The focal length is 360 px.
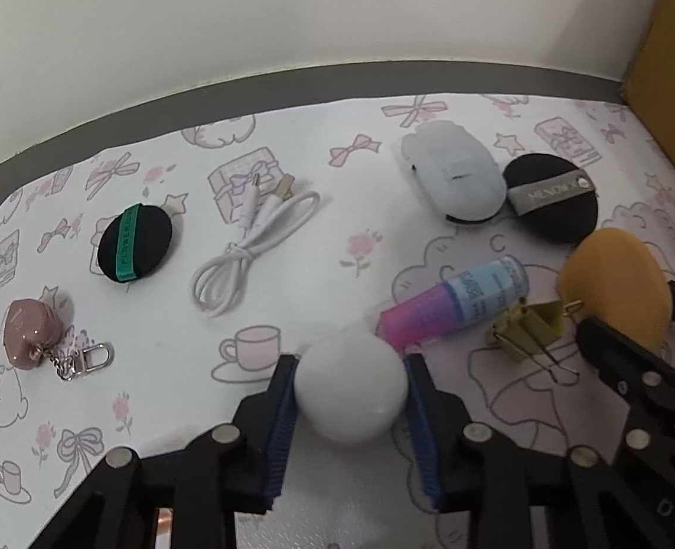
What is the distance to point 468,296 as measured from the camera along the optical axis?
121 mm

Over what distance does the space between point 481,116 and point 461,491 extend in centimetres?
20.3

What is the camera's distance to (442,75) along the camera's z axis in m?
0.216

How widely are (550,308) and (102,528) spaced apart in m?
0.133

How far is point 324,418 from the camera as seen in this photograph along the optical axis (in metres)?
0.101

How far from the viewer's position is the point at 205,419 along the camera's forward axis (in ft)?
0.403

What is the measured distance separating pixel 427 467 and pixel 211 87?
25.6 centimetres

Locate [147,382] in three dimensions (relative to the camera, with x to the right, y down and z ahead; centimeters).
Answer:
(-7.8, 4.4, 13.0)

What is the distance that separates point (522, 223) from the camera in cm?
15.6

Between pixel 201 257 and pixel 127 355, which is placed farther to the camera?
pixel 201 257

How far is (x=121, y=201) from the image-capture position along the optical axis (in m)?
0.176

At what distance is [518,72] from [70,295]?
1.079 ft

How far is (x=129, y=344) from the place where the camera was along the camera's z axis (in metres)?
0.137

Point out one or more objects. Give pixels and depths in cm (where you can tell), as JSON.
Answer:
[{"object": "gold binder clip", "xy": [529, 333], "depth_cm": 10.9}, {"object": "pink heart keychain", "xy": [33, 333]}, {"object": "white cable", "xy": [254, 253]}, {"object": "white round sponge", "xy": [352, 390], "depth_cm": 10.2}]

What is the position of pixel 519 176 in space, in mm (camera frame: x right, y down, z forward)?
(88, -47, 155)

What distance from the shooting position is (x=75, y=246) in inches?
6.46

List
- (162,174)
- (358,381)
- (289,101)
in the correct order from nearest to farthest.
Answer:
(358,381)
(162,174)
(289,101)

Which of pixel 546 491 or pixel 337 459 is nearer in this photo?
pixel 546 491
